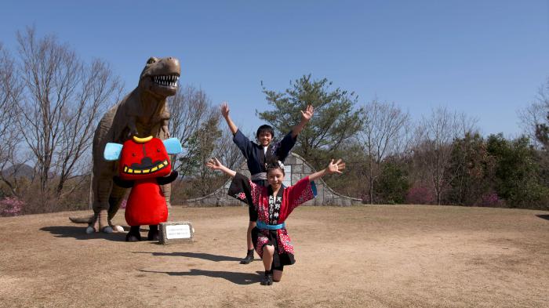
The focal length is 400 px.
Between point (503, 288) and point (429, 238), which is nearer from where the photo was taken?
point (503, 288)

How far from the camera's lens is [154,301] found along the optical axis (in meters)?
3.01

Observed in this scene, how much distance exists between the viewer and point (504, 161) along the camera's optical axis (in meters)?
18.3

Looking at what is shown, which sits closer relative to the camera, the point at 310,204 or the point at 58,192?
the point at 310,204

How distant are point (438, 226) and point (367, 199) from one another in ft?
40.9

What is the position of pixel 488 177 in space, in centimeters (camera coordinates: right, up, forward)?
(1009, -111, 1892)

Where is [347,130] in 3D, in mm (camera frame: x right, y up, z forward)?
(3603, 1168, 19906)

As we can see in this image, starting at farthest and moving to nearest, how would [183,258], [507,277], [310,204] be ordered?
[310,204] → [183,258] → [507,277]

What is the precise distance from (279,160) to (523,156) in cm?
1723

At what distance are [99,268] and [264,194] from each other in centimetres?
189

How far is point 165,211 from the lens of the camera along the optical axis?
5754 mm

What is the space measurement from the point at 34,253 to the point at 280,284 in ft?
10.9

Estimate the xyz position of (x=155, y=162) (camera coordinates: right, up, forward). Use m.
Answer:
(-1.69, -0.12, 5.70)

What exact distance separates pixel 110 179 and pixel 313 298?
183 inches

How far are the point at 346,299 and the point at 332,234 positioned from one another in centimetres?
372

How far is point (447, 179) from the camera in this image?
2042 centimetres

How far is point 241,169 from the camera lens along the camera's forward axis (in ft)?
47.9

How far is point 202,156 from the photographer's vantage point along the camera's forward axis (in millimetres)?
21297

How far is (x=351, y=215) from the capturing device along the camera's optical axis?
1077 centimetres

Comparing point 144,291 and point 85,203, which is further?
point 85,203

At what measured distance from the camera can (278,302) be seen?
3016 mm

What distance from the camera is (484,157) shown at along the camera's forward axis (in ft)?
62.1

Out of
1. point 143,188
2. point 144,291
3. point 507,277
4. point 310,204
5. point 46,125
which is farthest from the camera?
point 46,125
